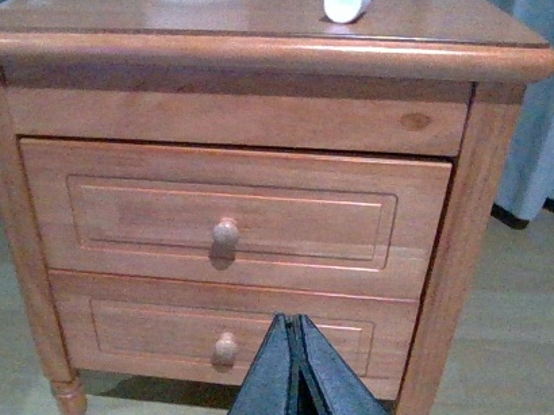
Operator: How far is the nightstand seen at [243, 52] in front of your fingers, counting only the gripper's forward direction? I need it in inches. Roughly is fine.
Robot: 13 inches.
